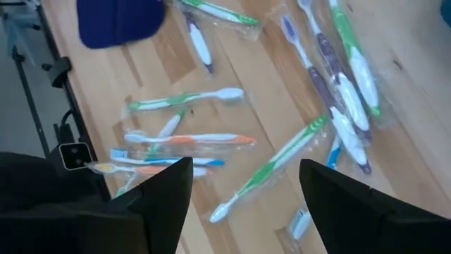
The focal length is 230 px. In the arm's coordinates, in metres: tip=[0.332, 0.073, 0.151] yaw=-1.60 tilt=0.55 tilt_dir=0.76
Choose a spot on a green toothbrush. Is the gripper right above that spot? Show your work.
Green toothbrush: at (226, 14)
Going straight down, the gripper lands at: (291, 146)
Error right in the image ~ -0.077 m
Error up in the image ~ 0.162 m
Image right, in the arm's axes = (cos(yaw), sin(yaw)) = (cos(-1.60), sin(-1.60)) = (-0.029, -1.000)
Image up, in the arm's axes = (-sin(yaw), cos(yaw)) = (1.000, -0.029)
Move = error right * image right + error up * image up = -0.077 * (-0.029, -1.000) + 0.162 * (1.000, -0.029) = (0.164, 0.072) m
Target = tip + move = (0.332, 0.073) + (0.164, 0.072) = (0.496, 0.145) m
Distance to move = sqrt(0.164**2 + 0.072**2) = 0.179 m
Lined up (within 0.02 m)? 0.179 >= 0.02, so no
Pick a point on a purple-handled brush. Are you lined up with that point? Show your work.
Purple-handled brush: at (342, 123)
Going straight down, the gripper lands at: (291, 146)
Error right in the image ~ 0.049 m
Error up in the image ~ 0.024 m
Image right, in the arm's axes = (cos(yaw), sin(yaw)) = (cos(-1.60), sin(-1.60)) = (-0.029, -1.000)
Image up, in the arm's axes = (-sin(yaw), cos(yaw)) = (1.000, -0.029)
Move = error right * image right + error up * image up = 0.049 * (-0.029, -1.000) + 0.024 * (1.000, -0.029) = (0.023, -0.050) m
Target = tip + move = (0.332, 0.073) + (0.023, -0.050) = (0.355, 0.023) m
Distance to move = sqrt(0.023**2 + (-0.050)**2) = 0.055 m
Lined up (within 0.02 m)? 0.055 >= 0.02, so no
